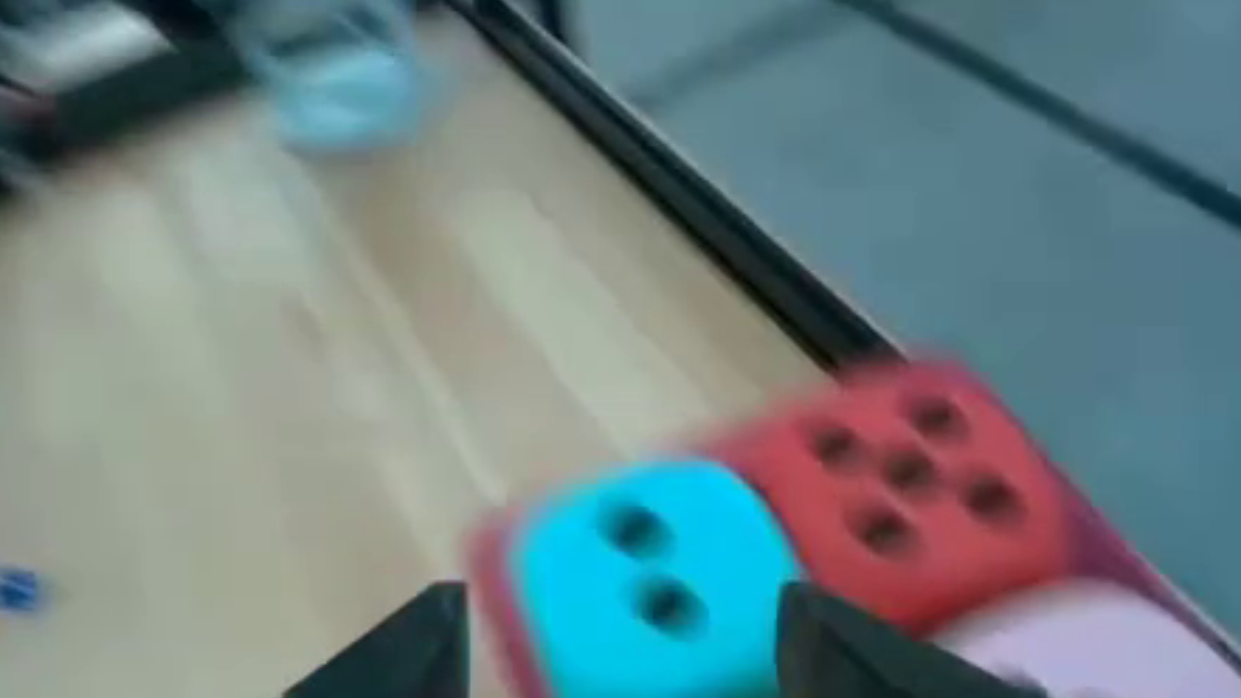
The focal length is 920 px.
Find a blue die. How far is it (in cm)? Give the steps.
Location: (654, 567)
Opposite edges: (539, 656), (791, 551)
Size in the image = √((791 - 539)² + (656 - 551)²) = 273 px
Actual size ≈ 7.7 cm
Depth = focal length · actual size / size in the image = 920 · 7.7 / 273 = 25.9 cm
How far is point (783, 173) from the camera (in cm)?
173.6
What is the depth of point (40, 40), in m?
0.667
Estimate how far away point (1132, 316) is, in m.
1.400
